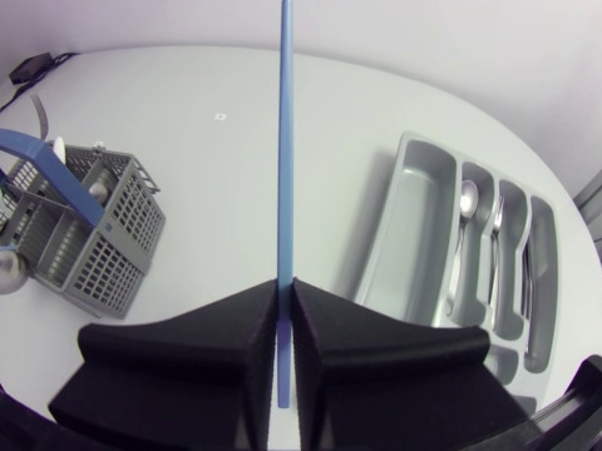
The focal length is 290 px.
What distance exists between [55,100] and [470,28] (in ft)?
3.31

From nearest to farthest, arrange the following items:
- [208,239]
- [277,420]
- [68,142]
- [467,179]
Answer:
[277,420]
[208,239]
[467,179]
[68,142]

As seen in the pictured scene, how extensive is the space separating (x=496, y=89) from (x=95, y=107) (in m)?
0.91

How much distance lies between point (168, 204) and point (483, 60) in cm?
67.3

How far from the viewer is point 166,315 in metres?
0.28

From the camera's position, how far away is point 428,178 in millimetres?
389

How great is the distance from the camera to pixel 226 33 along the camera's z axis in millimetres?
558

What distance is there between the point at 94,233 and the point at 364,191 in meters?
0.32

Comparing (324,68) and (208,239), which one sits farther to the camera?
(324,68)

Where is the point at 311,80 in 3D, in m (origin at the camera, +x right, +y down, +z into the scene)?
(0.023, -0.280, 0.503)

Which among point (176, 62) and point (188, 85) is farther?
point (176, 62)

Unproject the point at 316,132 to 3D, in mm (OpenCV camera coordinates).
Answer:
(25, -146, 429)

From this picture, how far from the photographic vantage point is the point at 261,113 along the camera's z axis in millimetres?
446

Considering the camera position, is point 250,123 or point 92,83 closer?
point 250,123

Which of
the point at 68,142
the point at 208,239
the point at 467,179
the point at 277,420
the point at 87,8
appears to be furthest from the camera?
the point at 87,8

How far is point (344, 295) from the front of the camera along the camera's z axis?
30.5 cm

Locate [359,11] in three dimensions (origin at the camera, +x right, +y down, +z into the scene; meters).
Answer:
(0.126, -0.434, 0.454)

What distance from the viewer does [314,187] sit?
1.229 ft

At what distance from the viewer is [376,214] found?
14.11 inches

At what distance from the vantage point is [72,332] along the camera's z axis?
0.822ft

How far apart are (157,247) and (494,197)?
442 millimetres

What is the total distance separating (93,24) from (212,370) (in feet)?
3.35

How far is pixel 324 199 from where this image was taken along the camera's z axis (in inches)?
14.41
